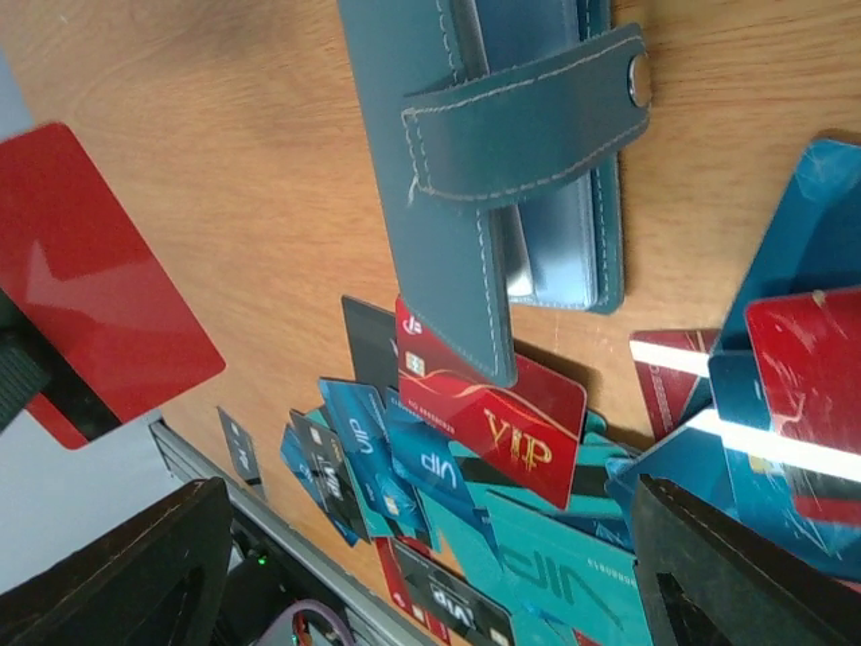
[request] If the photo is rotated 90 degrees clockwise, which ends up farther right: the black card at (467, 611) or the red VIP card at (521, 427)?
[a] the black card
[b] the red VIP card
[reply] b
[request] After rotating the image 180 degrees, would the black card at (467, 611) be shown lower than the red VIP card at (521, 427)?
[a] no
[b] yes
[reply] a
